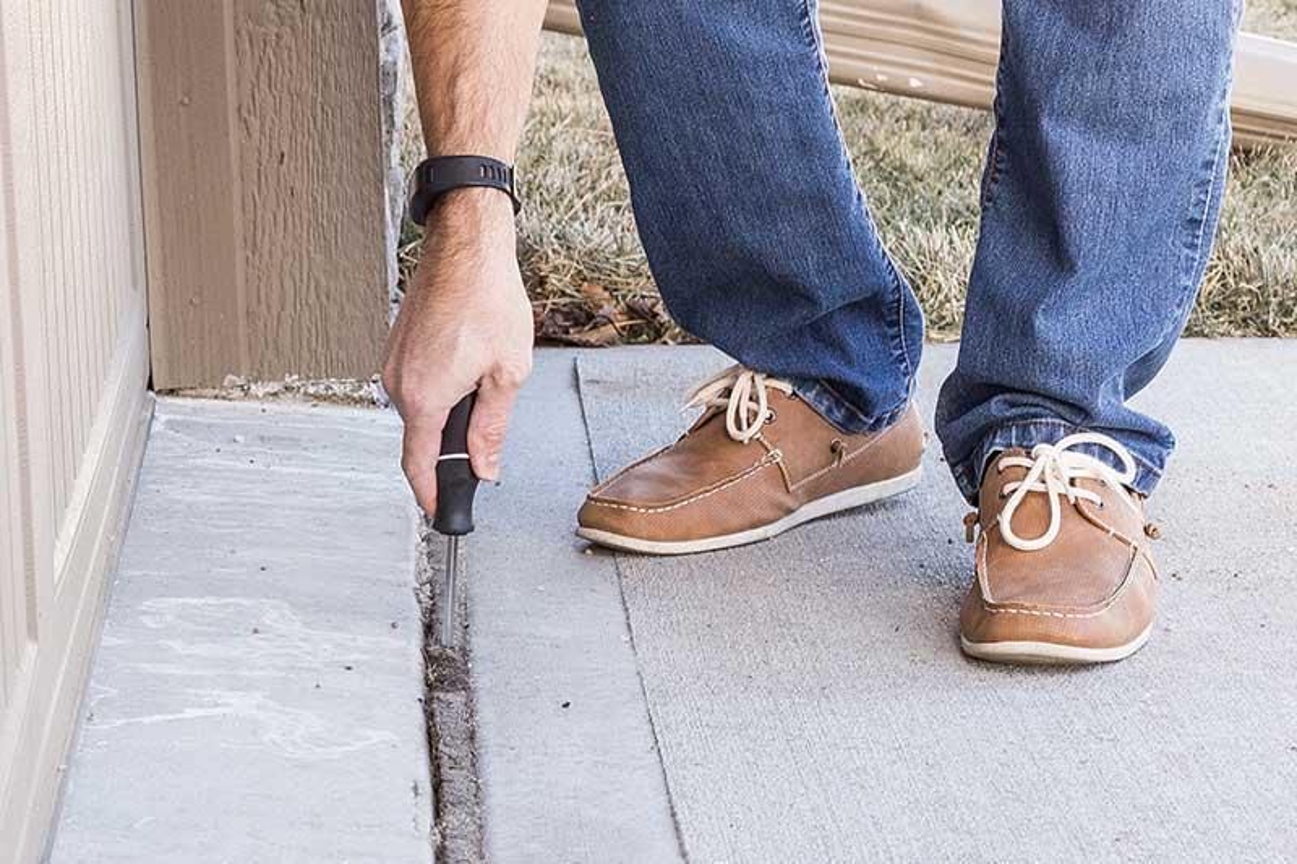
the brown leather boat shoe at (x=749, y=470) tip-to-tip length: 0.3 metres
bigger object the metal tool shaft | the jean cuff at (x=1053, y=436): the jean cuff
the metal tool shaft z distance from camera: 2.0 metres
